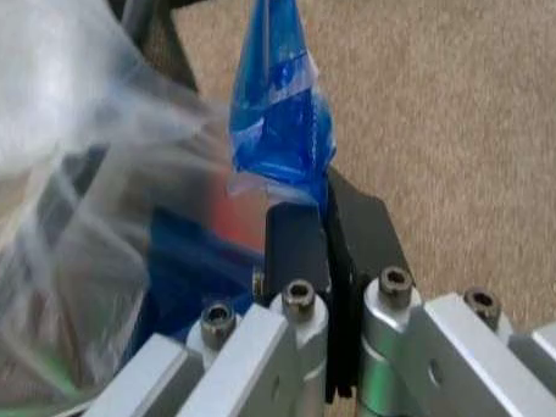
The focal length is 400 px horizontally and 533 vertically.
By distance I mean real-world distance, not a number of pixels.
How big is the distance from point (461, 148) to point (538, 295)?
0.371 feet

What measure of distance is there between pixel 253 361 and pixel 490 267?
31.1 centimetres

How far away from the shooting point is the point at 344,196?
0.387 feet

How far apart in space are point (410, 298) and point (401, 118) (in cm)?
32.4

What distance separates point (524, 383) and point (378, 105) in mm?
357

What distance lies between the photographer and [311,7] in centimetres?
46.1

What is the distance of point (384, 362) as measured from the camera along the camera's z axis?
0.090 metres

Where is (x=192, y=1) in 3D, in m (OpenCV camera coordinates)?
(-0.112, -0.201, 0.502)

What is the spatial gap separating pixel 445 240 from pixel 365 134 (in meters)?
0.108

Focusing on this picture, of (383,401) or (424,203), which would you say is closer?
(383,401)

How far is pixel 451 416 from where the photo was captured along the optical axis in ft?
0.247

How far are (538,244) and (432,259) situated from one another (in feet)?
0.273

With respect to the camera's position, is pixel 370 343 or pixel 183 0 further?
pixel 183 0

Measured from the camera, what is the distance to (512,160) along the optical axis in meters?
0.352

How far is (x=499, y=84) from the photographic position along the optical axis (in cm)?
37.9

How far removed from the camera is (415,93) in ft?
1.299

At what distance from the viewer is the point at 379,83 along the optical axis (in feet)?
1.340

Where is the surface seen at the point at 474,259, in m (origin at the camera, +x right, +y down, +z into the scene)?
(0.163, 0.031, 0.331)

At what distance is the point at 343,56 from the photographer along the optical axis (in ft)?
1.408

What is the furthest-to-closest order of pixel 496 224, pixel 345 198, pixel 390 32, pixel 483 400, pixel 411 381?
pixel 390 32
pixel 496 224
pixel 345 198
pixel 411 381
pixel 483 400

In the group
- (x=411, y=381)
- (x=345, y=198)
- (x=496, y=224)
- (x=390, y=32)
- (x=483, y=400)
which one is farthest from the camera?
(x=390, y=32)

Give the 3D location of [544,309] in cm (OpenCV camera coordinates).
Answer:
(20.4, 5.8, 30.6)

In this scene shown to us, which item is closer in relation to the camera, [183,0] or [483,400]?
[483,400]
